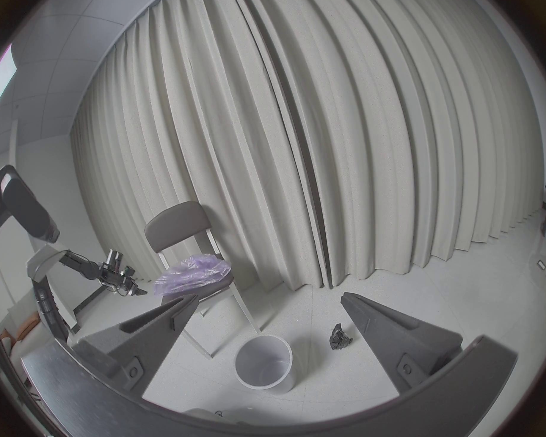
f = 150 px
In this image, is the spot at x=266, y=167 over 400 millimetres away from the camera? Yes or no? Yes.
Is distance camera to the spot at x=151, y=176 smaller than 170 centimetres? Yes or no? Yes.
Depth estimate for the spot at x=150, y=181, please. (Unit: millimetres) 1014 millimetres.
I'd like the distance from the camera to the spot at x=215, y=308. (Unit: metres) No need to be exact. 1.03 metres.
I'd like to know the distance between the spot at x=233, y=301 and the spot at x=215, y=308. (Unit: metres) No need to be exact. 0.15 metres.
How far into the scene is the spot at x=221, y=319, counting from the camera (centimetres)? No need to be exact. 93 centimetres.
